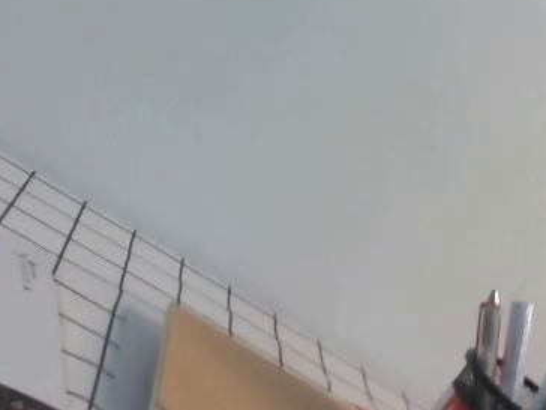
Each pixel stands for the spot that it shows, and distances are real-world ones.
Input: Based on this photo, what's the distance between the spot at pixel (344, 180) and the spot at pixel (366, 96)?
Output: 2.9 in
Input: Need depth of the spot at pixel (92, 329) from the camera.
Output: 22.3 in
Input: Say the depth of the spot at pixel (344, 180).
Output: 29.4 in
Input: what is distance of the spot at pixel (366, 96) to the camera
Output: 28.5 in
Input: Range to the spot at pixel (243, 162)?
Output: 29.0 in
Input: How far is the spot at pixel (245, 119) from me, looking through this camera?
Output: 28.5 in
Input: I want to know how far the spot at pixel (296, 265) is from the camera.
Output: 30.3 in
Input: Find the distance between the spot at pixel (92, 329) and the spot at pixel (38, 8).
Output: 10.5 in
